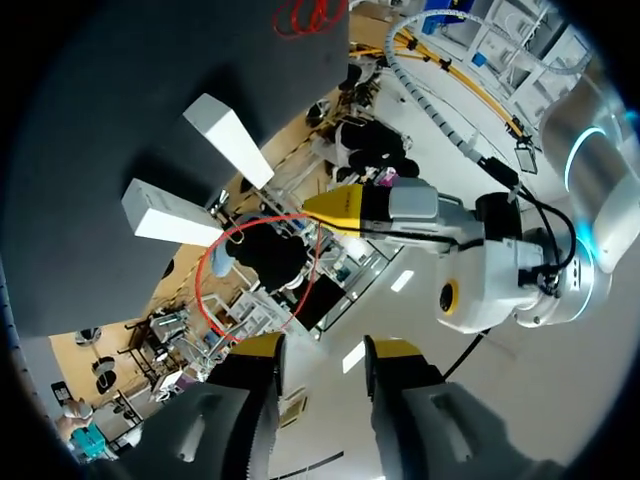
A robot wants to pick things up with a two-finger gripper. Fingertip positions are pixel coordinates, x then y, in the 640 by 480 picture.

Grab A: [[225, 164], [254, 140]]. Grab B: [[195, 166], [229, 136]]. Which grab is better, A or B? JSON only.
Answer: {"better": "A", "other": "finger_hits_object"}

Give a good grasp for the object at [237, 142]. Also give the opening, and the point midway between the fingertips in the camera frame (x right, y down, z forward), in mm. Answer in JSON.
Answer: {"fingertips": [[229, 167], [250, 134]], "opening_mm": 89, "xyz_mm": [-188, -204, 399]}

